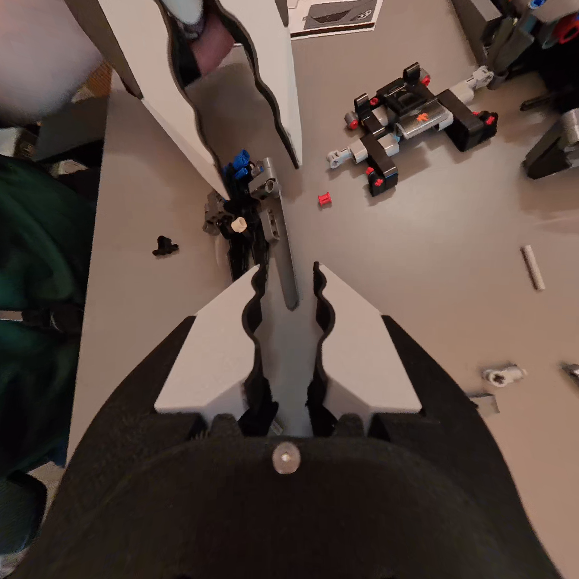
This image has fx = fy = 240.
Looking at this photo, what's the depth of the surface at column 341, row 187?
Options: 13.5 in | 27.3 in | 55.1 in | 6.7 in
6.7 in
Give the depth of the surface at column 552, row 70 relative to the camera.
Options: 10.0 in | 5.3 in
5.3 in
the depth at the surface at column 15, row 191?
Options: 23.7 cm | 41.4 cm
23.7 cm
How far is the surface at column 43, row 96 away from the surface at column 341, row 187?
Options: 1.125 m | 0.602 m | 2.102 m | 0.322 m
0.322 m
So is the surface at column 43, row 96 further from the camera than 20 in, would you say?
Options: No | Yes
No
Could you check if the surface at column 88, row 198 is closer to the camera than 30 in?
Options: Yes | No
Yes
